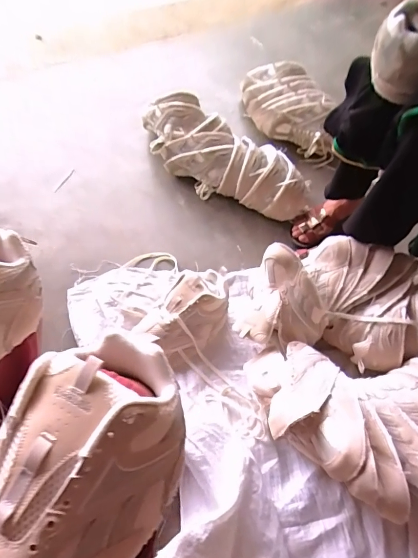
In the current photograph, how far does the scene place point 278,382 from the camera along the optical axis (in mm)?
648

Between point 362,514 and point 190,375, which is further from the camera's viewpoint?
point 190,375

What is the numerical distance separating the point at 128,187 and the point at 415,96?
709 mm

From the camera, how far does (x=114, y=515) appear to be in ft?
0.846

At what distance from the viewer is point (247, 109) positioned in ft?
3.764

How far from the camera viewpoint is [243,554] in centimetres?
60.1

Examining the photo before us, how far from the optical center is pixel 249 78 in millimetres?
1091

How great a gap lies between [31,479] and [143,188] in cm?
88.2

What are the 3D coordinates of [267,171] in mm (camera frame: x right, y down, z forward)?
(143, -262, 924)

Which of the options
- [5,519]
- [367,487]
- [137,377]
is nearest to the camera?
[5,519]

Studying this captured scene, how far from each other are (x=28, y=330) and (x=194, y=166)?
717mm

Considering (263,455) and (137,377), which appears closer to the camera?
(137,377)

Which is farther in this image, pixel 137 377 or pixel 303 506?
pixel 303 506

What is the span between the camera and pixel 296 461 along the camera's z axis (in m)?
0.708

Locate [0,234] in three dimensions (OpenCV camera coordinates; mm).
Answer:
(-223, -47, 404)

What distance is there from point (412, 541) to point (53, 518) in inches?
24.97

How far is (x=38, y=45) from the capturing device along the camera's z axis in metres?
1.209

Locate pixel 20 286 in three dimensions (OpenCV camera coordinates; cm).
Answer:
(-19.0, 0.8, 38.1)

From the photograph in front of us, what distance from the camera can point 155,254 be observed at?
36.81 inches

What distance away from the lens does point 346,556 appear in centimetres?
61.1

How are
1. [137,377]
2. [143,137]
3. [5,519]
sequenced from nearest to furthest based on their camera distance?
[5,519] → [137,377] → [143,137]

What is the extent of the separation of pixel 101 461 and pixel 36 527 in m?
0.051

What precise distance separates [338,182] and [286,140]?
30.6cm
